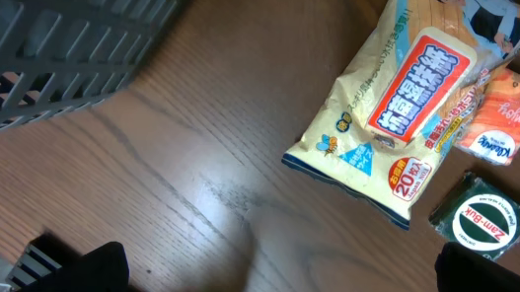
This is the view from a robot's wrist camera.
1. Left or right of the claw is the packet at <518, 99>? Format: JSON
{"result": "right"}
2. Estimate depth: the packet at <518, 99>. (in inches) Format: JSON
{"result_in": 10.4}
